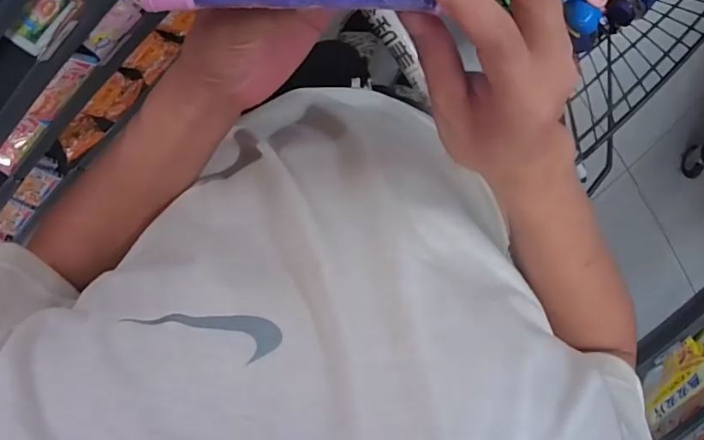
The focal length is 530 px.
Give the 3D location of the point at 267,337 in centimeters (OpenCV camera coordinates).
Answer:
(-3.4, 5.0, 21.5)

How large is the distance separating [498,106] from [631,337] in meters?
0.263

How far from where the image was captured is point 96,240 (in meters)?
0.327

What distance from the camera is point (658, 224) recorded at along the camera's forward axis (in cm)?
132.4

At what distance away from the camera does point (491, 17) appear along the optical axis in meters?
0.181

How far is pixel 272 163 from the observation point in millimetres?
334

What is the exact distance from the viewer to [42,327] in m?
0.199

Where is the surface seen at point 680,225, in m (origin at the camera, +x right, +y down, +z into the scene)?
(0.953, 0.049, 1.307)

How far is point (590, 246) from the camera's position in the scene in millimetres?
332

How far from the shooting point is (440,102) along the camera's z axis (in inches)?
9.43

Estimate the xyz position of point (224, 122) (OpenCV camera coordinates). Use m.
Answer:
(-0.081, -0.062, 0.325)

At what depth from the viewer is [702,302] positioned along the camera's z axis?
1323 millimetres

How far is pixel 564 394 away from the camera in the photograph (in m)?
0.249
